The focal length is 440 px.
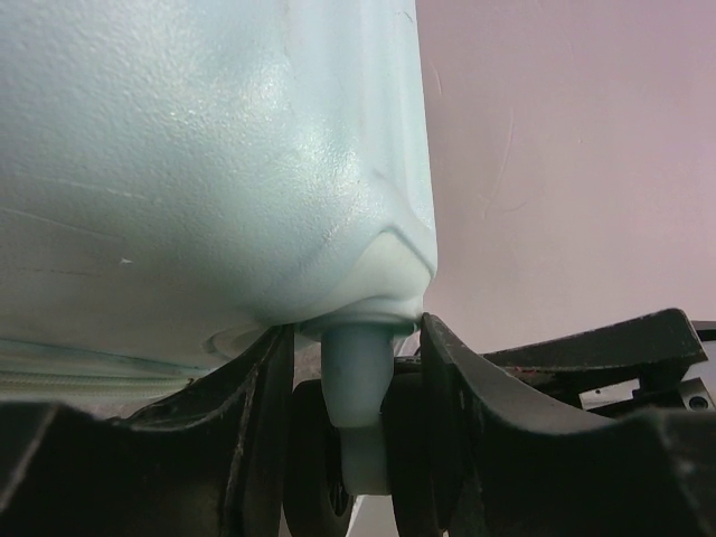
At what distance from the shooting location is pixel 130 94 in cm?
7.2

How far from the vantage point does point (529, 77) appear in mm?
721

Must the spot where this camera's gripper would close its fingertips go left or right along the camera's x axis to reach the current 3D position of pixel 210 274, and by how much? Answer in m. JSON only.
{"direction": "left", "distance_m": 0.030}

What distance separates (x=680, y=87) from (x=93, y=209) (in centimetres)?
83.2

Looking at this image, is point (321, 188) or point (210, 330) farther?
point (210, 330)

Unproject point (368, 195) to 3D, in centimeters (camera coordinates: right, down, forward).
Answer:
(0.1, -1.8, 10.6)

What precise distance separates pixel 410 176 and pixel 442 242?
29.19 inches

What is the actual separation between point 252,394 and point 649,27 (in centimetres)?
81.7

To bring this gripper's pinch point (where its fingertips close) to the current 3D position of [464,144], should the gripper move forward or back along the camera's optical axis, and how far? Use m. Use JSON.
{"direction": "forward", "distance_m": 0.638}

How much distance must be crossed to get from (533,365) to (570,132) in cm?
67.9

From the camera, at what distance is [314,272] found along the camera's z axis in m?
0.102

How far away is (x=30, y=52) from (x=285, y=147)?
0.042 meters

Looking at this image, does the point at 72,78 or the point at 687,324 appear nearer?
the point at 72,78

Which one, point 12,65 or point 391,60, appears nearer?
point 12,65

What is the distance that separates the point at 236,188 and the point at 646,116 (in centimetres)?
79.8

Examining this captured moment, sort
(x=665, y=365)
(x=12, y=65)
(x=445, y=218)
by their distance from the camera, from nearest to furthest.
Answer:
(x=12, y=65), (x=665, y=365), (x=445, y=218)

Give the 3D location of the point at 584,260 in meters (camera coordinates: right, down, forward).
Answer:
(0.399, -0.018, 0.789)

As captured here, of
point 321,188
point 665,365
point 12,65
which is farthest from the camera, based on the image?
point 665,365

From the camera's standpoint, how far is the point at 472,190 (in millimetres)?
810

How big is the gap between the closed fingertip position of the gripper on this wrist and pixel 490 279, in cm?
74.8

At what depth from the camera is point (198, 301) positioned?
98 mm

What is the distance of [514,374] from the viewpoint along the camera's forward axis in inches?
6.70

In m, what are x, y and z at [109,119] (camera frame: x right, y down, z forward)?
(-0.042, -0.025, 0.071)

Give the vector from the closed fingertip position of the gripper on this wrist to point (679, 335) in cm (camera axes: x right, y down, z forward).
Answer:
(12.2, 0.6, 1.6)

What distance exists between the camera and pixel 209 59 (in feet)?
0.256

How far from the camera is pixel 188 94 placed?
7.6cm

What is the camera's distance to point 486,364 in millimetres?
100
